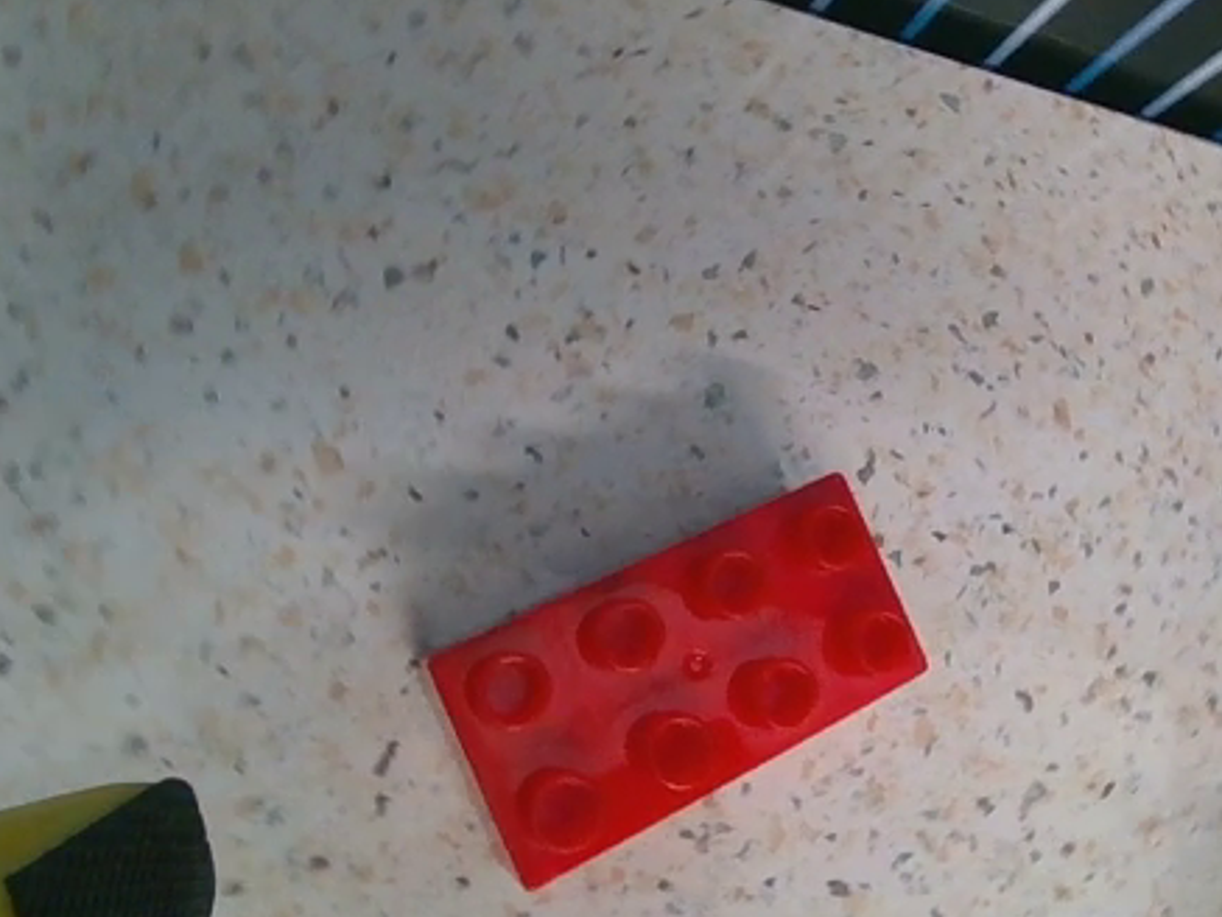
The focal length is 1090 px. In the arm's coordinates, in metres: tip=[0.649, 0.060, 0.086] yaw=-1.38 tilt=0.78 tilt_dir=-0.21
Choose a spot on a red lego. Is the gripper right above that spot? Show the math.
Red lego: at (647, 686)
Where the gripper would land: (598, 801)
Error right in the picture: about 0.007 m
Error up in the picture: about 0.015 m
Picture right, in the arm's axes = (cos(yaw), sin(yaw)) = (cos(-1.38), sin(-1.38)) = (0.190, -0.982)
Picture up, in the arm's axes = (-sin(yaw), cos(yaw)) = (0.982, 0.190)
Move = error right * picture right + error up * picture up = 0.007 * (0.190, -0.982) + 0.015 * (0.982, 0.190) = (0.016, -0.004) m
New position = tip + move = (0.649, 0.060) + (0.016, -0.004) = (0.665, 0.056) m
Distance to move = sqrt(0.016^2 + (-0.004)^2) = 0.016 m
Lined up (within 0.02 m)? 0.016 < 0.02, so yes
